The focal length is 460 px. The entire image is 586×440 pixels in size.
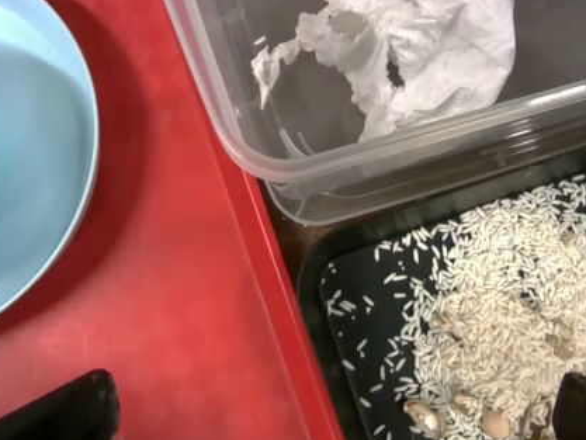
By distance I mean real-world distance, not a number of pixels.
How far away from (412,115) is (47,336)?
7.57 inches

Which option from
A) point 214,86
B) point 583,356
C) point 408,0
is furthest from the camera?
point 583,356

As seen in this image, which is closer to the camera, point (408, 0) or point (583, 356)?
point (408, 0)

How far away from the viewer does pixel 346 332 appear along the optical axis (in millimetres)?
213

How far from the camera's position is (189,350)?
21.6 centimetres

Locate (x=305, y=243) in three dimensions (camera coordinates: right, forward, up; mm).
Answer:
(6, 213, -11)

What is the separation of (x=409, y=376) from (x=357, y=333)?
0.103 ft

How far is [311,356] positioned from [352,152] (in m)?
0.108

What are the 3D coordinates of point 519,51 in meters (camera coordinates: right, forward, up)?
(0.120, 0.231, 0.089)

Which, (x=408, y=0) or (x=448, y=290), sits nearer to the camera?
(x=408, y=0)

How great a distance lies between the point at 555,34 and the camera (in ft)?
0.759

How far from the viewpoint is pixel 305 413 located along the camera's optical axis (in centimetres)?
20.7

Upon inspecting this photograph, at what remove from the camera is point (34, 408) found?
77mm

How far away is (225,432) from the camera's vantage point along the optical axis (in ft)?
0.689

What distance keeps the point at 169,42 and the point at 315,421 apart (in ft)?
0.645

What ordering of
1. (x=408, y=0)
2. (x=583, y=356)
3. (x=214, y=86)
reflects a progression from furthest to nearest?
(x=583, y=356) → (x=408, y=0) → (x=214, y=86)

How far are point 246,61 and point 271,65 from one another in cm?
1.5

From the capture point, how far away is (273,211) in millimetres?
216

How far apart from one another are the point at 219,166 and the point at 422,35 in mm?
111

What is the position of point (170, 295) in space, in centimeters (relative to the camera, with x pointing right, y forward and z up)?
(-5.7, 22.0, -3.6)

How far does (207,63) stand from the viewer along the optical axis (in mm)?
129

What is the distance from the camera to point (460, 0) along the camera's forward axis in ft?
0.531

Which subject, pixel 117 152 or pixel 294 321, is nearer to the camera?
pixel 294 321
